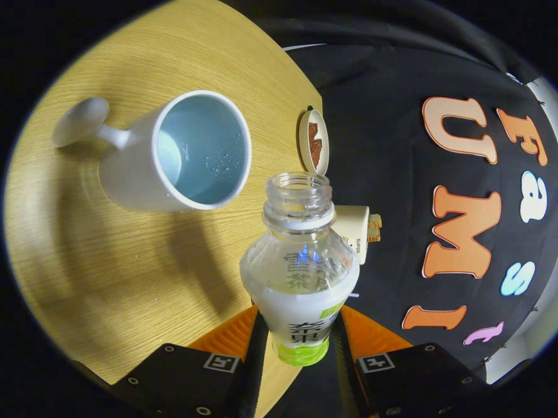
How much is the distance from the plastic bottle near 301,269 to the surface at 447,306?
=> ~86.1 cm
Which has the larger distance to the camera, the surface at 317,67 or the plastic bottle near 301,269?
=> The surface at 317,67 is deeper.
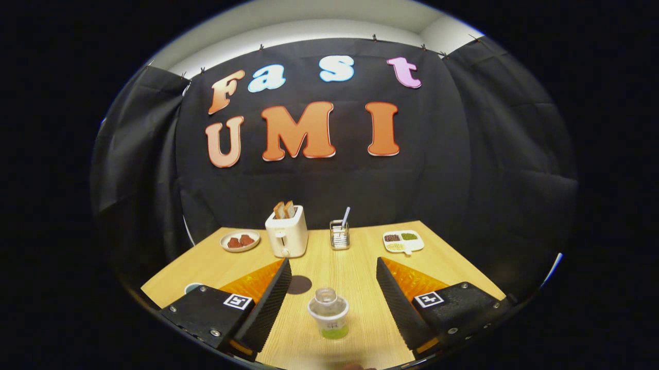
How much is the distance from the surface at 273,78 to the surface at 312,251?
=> ~100.8 cm
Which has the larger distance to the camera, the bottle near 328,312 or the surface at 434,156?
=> The surface at 434,156 is deeper.
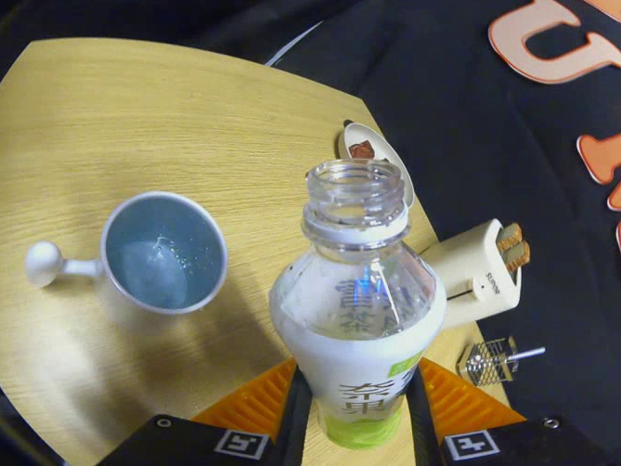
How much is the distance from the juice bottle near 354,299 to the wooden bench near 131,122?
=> ~31.8 cm
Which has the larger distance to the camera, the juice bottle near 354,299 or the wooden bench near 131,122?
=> The wooden bench is deeper.
